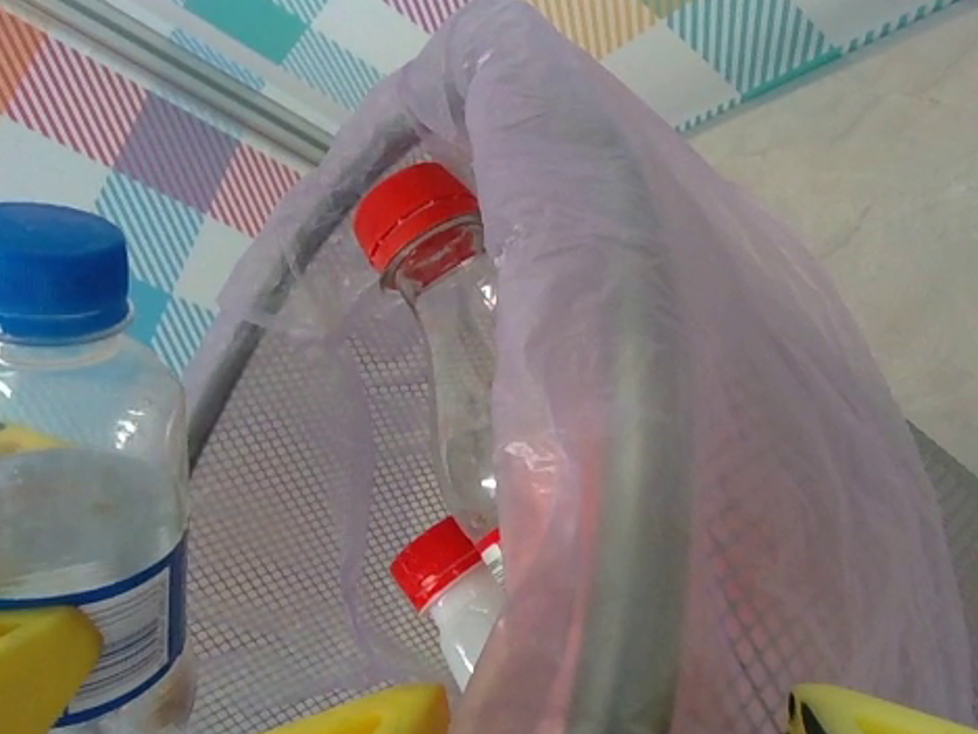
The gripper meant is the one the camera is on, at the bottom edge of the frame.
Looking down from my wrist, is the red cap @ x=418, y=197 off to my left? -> Yes.
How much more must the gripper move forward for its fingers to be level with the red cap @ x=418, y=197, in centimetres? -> 12.3 centimetres.
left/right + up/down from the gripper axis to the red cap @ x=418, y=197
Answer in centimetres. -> 4.5 centimetres left; 3.5 centimetres up.
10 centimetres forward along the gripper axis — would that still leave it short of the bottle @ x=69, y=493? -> No.
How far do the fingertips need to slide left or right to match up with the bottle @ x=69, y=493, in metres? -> 0.110 metres left.
